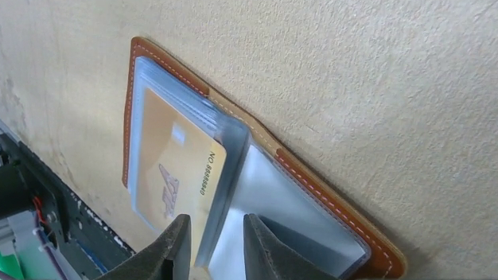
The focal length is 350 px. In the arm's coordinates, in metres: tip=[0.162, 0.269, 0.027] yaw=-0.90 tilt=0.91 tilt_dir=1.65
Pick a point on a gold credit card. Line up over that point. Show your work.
Gold credit card: at (182, 155)
Where the gripper would land: (233, 211)
Error right in the image ≈ -0.026 m
Error up in the image ≈ 0.022 m
Image right, in the arm's axes = (cos(yaw), sin(yaw)) = (cos(-0.90), sin(-0.90)) = (0.622, -0.783)
Image up, in the arm's axes = (-sin(yaw), cos(yaw)) = (0.783, 0.622)
Move = error right * image right + error up * image up = -0.026 * (0.622, -0.783) + 0.022 * (0.783, 0.622) = (0.001, 0.034) m
New position = tip + move = (0.162, 0.269) + (0.001, 0.034) = (0.163, 0.303) m
Distance to move = sqrt(0.001^2 + 0.034^2) = 0.034 m
Lined up before moving (within 0.02 m)? 0.034 >= 0.02, so no
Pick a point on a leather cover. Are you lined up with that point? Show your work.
Leather cover: at (386, 264)
Where the gripper would land: (233, 211)
Error right in the image ≈ 0.066 m
Error up in the image ≈ 0.006 m (measured parallel to the ground, though from here the point appears below the landing spot)
Image right, in the arm's axes = (cos(yaw), sin(yaw)) = (cos(-0.90), sin(-0.90)) = (0.622, -0.783)
Image up, in the arm's axes = (-sin(yaw), cos(yaw)) = (0.783, 0.622)
Move = error right * image right + error up * image up = 0.066 * (0.622, -0.783) + 0.006 * (0.783, 0.622) = (0.046, -0.048) m
New position = tip + move = (0.162, 0.269) + (0.046, -0.048) = (0.208, 0.221) m
Distance to move = sqrt(0.046^2 + (-0.048)^2) = 0.066 m
Lined up (within 0.02 m)? 0.066 >= 0.02, so no
